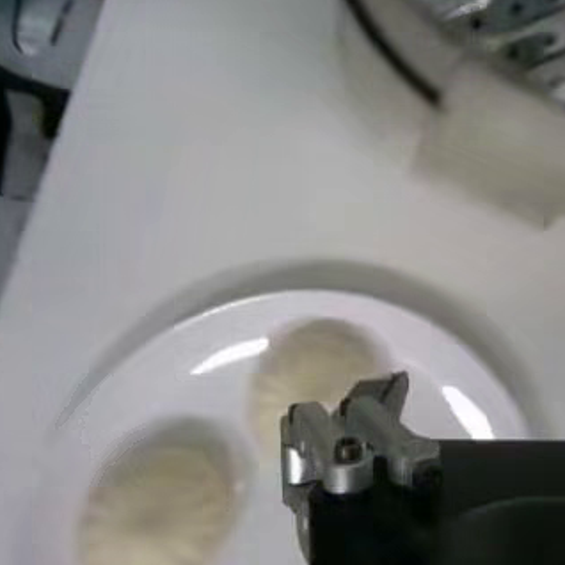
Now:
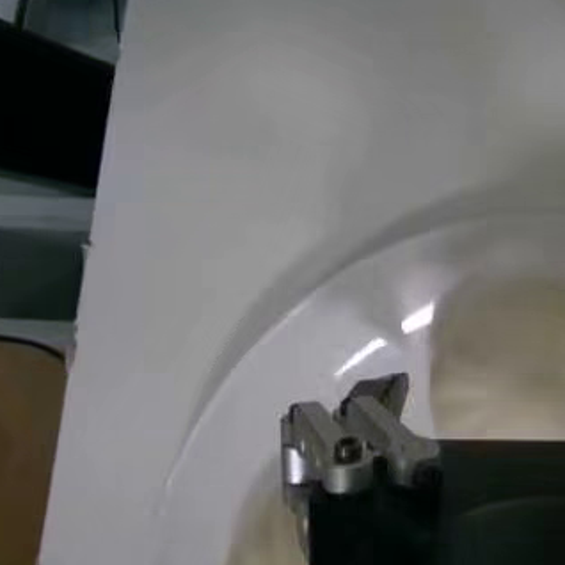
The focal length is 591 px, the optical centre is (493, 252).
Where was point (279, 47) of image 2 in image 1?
[184, 147]
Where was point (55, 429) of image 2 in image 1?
out of view
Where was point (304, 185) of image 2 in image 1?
[187, 247]
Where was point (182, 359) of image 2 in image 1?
[75, 358]
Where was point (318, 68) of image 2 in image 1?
[210, 167]
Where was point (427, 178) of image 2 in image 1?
[275, 254]
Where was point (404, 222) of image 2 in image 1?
[254, 282]
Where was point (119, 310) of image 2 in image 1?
[30, 317]
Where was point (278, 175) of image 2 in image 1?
[168, 237]
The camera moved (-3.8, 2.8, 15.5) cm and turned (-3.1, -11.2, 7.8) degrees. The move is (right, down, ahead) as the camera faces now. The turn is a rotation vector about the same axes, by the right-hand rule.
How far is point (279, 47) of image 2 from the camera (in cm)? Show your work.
Same point in image 1: (184, 147)
Lens distortion: small
Corrected for the turn = (184, 147) rotated by (3.1, 11.2, -7.8) degrees = (304, 156)
Parallax in y = 156 - 47 = 109 px
Pixels from centre = 156 - 252 = -96 px
Depth = (focal length × move down - pixels from centre × move ahead) / parallax = (591 × 2.8 - (-96) × 15.5) / 109 = (1654.8 - (-1488)) / 109 = 3142.8 / 109 = 28.8 cm
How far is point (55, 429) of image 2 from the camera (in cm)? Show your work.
Same point in image 1: out of view, so can't triangulate
Estimated depth ≈ 100.2 cm
